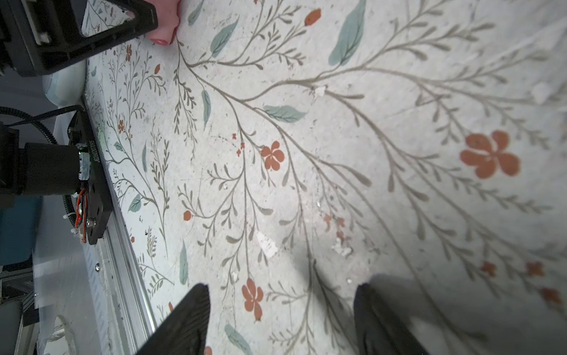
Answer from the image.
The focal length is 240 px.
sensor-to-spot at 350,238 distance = 0.102 m
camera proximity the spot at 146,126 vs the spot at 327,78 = the spot at 327,78
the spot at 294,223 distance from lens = 0.121 m
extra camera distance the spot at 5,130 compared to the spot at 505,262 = 0.192 m
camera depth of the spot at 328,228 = 0.109 m
